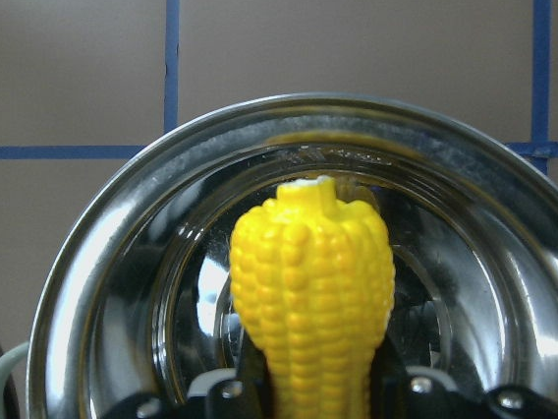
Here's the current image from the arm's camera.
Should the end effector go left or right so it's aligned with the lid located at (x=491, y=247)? Right.
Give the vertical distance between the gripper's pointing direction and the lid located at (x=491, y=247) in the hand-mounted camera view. Up 2.8 cm.
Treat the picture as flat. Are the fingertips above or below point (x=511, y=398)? Above.
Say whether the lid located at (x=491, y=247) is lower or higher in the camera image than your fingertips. Higher.
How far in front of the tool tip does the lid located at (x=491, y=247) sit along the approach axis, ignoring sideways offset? Around 3.7 cm.
